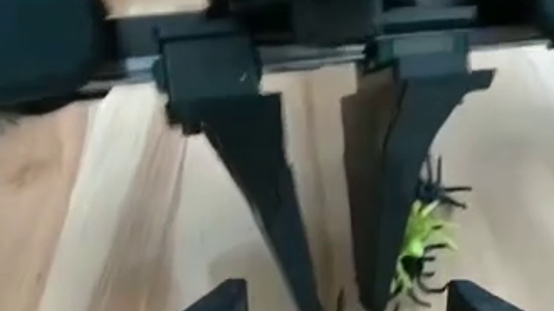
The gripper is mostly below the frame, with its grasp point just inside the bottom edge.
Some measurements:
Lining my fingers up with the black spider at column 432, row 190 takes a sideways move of 3.6 centimetres right.
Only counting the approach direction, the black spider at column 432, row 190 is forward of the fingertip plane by 10.1 centimetres.
